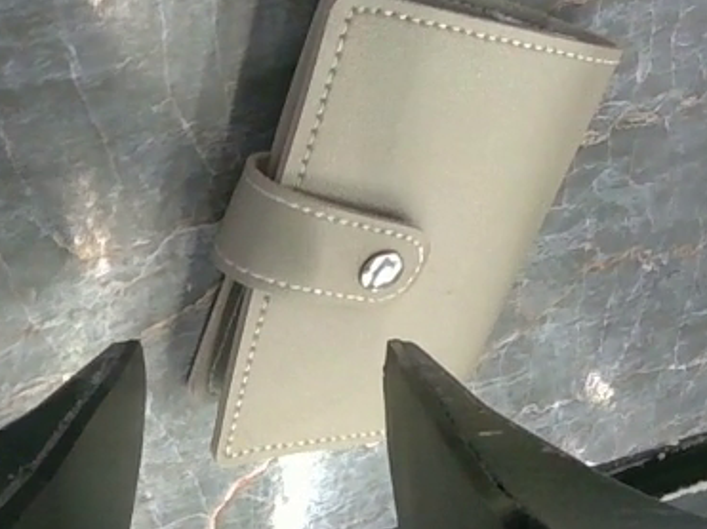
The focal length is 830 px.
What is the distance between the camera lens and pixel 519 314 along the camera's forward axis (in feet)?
0.791

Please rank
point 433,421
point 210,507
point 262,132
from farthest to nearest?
point 210,507, point 262,132, point 433,421

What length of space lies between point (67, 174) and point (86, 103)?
1.4 centimetres

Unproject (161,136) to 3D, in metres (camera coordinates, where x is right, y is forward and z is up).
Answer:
(-0.037, 0.154, 0.024)

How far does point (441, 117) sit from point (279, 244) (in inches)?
1.60

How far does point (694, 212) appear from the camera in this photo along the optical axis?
0.262 m

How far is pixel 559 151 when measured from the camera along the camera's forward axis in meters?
0.188

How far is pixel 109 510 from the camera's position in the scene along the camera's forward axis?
0.109m

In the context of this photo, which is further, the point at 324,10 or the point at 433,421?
the point at 324,10

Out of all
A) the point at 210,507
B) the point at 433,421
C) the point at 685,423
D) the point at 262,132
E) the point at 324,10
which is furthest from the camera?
the point at 685,423

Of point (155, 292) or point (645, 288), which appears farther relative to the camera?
point (645, 288)

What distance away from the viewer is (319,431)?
0.193 meters

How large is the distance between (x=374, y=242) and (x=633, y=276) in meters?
0.127

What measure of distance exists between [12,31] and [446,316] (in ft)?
0.374

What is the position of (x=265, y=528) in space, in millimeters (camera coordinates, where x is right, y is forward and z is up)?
(-25, 232, -74)

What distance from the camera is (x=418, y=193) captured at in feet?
0.560

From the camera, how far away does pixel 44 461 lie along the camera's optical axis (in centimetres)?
8.8

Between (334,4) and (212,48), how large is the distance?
2.5cm

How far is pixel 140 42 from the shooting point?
14.2 cm

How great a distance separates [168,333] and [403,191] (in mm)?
60

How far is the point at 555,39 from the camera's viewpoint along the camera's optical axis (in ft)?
0.552

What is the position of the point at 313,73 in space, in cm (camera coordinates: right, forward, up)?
(-0.7, 14.6, 3.4)
